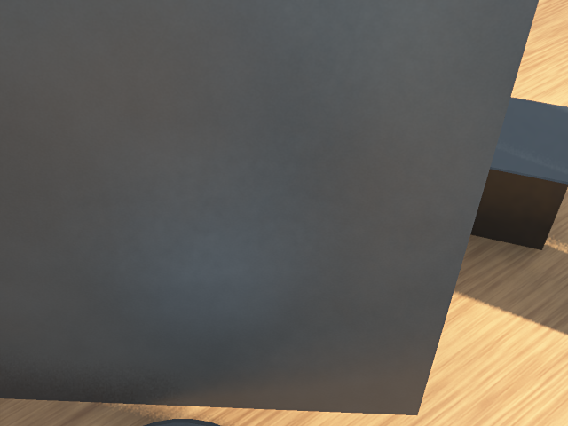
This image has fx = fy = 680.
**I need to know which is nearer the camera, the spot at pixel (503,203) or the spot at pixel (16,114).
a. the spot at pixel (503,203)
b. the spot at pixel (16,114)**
b

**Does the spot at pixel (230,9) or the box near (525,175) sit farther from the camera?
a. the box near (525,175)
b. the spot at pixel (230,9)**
a

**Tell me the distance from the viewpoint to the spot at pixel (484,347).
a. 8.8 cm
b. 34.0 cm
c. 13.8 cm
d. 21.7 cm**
b

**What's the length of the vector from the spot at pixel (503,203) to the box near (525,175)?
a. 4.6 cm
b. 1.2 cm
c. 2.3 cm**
c

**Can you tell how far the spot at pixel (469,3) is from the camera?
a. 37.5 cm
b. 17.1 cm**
b

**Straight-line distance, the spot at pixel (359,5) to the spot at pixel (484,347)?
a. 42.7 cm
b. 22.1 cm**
b

